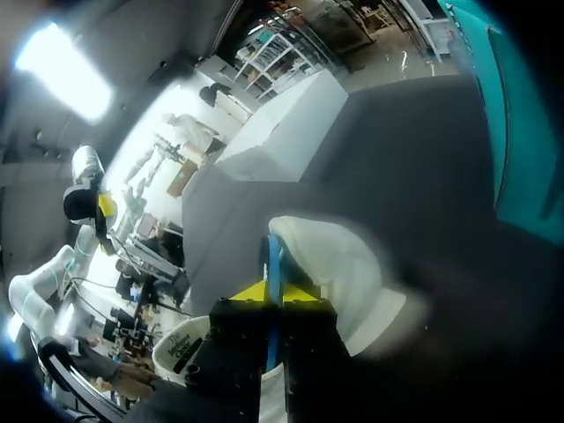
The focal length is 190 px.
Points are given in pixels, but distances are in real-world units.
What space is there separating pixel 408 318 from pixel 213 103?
4996 mm

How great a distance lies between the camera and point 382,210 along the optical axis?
0.185m

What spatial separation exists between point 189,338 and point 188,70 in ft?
17.500

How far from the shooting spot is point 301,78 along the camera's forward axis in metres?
1.963

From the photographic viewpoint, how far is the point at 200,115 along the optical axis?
3.863 m

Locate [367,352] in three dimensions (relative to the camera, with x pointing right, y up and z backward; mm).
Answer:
(80, -122, -114)

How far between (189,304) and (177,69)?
5023 mm

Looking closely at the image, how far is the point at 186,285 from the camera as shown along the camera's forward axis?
5.436ft

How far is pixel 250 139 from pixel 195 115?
451.2 cm

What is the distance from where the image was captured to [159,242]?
10.272 feet

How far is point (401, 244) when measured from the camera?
149 mm

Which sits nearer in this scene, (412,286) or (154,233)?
(412,286)

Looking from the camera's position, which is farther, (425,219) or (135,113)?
(135,113)

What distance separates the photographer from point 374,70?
1.942 metres

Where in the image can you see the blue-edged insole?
[274,264]

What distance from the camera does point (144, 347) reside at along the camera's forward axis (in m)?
2.375

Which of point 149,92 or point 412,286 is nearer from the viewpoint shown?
point 412,286

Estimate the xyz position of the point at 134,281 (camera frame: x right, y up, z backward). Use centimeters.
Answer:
(-174.5, -83.5, -168.6)
